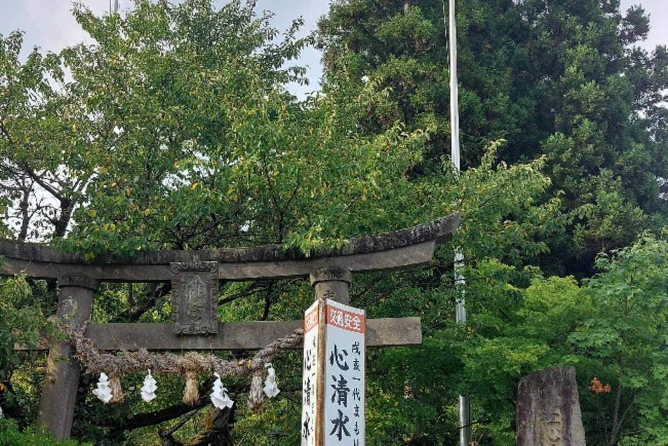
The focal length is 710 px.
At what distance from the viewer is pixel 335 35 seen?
22.5 meters

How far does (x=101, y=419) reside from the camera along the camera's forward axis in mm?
9258

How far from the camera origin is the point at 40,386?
31.2 feet

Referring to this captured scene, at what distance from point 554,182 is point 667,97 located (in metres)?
8.34

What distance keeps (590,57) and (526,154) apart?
137 inches

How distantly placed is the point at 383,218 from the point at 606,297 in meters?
3.19

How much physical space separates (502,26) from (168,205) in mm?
18639

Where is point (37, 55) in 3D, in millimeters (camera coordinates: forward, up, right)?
(10281, 2416, -4289)

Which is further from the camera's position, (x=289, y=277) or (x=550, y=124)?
(x=550, y=124)

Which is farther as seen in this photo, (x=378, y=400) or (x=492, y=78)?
(x=492, y=78)

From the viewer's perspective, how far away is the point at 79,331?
8.05m

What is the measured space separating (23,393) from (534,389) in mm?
6522

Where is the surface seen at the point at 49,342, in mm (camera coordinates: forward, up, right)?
(8016, -1344, -3199)

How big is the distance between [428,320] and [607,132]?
1361 centimetres

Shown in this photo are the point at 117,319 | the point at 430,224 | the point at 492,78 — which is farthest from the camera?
the point at 492,78

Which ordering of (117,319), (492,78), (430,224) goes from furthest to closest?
(492,78) > (117,319) > (430,224)

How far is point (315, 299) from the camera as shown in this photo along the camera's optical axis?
8.47 meters

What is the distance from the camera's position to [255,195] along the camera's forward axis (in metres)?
8.84

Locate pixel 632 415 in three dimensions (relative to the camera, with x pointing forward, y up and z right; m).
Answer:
(10.09, -2.72, 4.23)

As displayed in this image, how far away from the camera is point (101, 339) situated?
8.12 metres

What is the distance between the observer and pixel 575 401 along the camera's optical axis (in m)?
8.70

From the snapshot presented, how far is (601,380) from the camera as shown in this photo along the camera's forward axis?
9.77 metres

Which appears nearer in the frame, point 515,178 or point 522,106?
point 515,178
